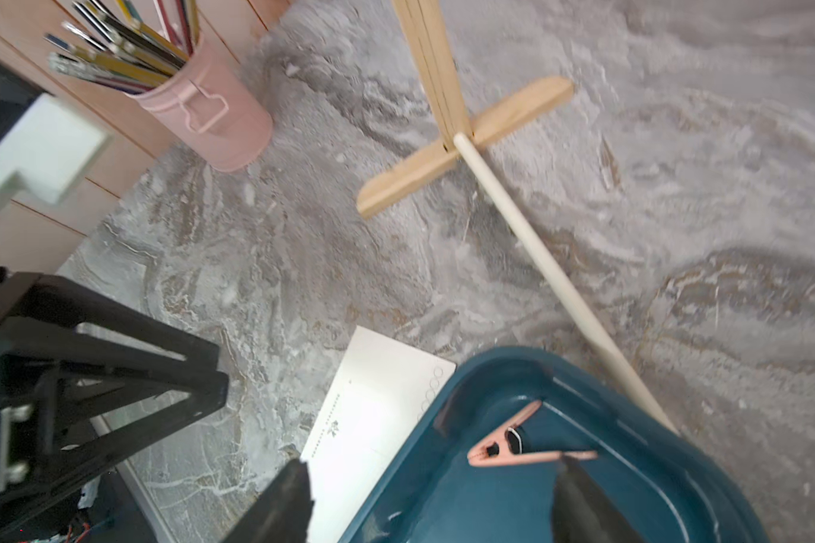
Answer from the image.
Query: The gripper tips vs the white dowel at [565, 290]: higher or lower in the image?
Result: The gripper tips are lower in the image.
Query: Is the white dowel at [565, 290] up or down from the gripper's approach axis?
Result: It's down in the gripper's frame.
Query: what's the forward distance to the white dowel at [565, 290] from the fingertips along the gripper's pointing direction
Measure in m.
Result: The white dowel at [565, 290]: 0.176 m.
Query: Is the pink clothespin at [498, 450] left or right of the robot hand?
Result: I'm going with right.
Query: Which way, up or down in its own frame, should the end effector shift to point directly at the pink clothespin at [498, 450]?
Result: Shift down.
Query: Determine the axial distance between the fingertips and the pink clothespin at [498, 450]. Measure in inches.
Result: Close to 4.7 in.
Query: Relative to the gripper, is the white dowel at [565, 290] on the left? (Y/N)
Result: N
